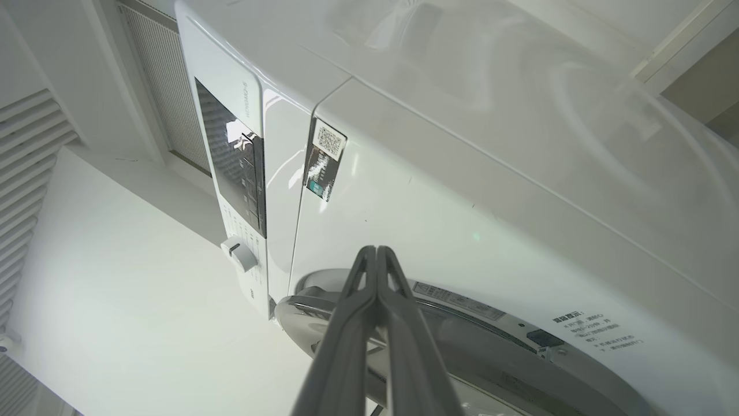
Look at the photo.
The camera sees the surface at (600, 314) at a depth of 14.8 centimetres.
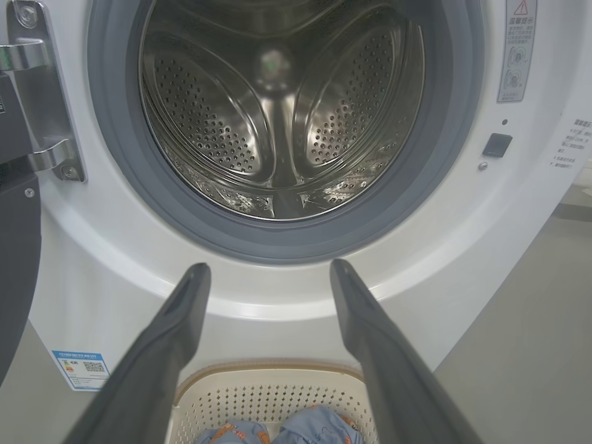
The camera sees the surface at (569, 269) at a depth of 92.8 centimetres.
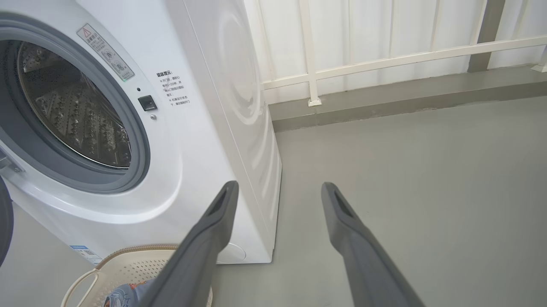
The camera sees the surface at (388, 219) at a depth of 55.8 centimetres.
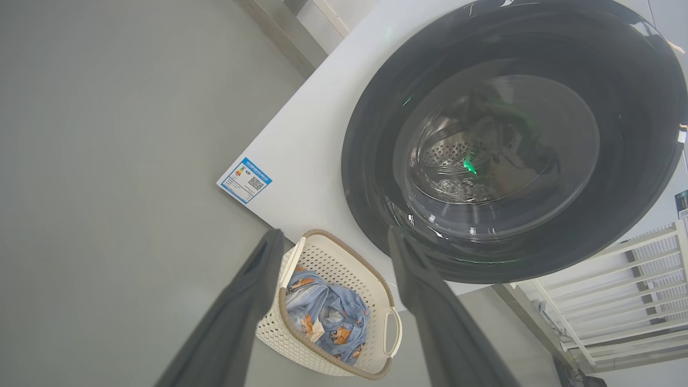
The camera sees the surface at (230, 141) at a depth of 64.8 centimetres.
